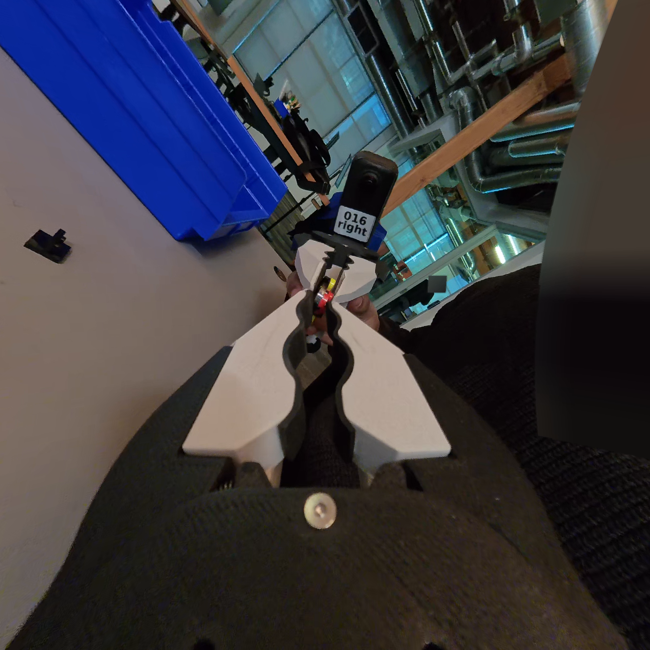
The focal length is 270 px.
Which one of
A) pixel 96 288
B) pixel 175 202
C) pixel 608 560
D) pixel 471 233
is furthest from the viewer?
pixel 471 233

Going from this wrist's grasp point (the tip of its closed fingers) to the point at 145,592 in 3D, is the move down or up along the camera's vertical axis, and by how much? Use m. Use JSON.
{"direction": "down", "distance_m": 0.054}

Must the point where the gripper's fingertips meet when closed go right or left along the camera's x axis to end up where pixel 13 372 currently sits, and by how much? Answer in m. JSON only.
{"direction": "left", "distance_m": 0.135}

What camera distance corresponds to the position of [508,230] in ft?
11.087

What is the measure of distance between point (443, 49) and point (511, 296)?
476.7 centimetres

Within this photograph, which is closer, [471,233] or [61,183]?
[61,183]

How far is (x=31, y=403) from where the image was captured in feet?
0.386

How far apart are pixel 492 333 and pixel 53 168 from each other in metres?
0.377

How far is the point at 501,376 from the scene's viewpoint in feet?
0.719

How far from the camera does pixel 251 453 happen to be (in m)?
0.064

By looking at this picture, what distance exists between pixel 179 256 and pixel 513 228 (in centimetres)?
400.5

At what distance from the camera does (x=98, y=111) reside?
0.763ft

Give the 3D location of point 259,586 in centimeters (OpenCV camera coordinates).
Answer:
(-1.0, 4.0, 4.1)

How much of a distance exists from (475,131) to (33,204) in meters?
3.077

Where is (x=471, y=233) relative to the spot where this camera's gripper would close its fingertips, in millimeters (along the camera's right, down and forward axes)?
(2578, -1596, 4660)

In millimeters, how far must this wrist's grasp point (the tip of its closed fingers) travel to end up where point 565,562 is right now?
126

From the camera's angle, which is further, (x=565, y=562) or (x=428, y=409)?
(x=428, y=409)

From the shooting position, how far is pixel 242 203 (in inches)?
17.06

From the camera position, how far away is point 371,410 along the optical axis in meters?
0.074

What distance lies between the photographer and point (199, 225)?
0.266m

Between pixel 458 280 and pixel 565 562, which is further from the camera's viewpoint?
pixel 458 280

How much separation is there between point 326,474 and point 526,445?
0.134m

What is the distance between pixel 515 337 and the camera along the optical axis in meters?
0.234

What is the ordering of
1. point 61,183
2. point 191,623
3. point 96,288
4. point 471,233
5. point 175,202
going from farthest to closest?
point 471,233 → point 175,202 → point 61,183 → point 96,288 → point 191,623

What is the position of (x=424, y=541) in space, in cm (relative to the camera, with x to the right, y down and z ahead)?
(1.7, 3.7, 4.6)

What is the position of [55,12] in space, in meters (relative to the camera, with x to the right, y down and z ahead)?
(-0.203, -0.235, 0.205)

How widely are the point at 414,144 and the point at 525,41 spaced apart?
2.589 meters
